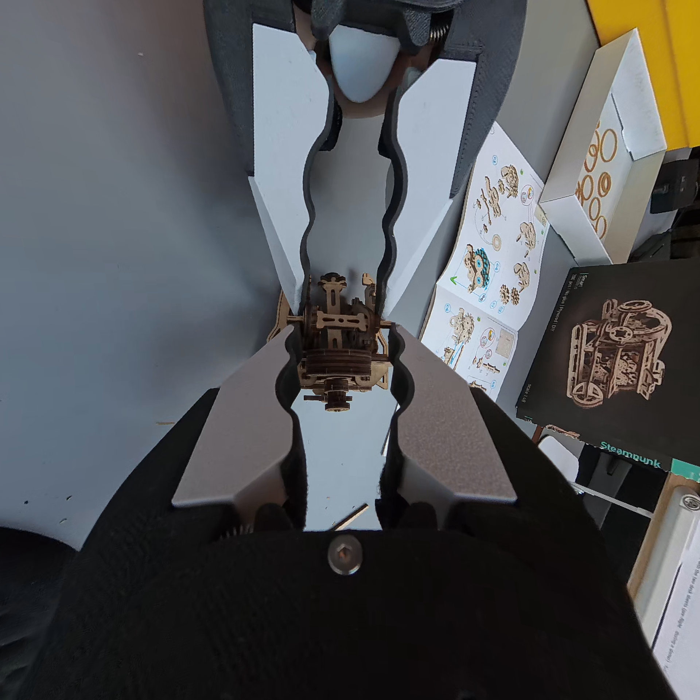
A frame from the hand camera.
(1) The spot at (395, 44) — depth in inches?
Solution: 4.2 inches.
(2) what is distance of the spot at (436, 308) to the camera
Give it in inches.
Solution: 9.9 inches.
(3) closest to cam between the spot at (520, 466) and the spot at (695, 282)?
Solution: The spot at (520, 466).
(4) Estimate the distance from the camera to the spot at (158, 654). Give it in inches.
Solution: 1.6 inches.
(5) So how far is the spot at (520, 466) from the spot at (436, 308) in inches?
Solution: 7.7 inches.
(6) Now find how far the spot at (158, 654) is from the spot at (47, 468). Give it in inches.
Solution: 6.0 inches.
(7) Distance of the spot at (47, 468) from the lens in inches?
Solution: 5.4 inches.
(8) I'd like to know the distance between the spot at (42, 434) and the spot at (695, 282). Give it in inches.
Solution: 19.2 inches.
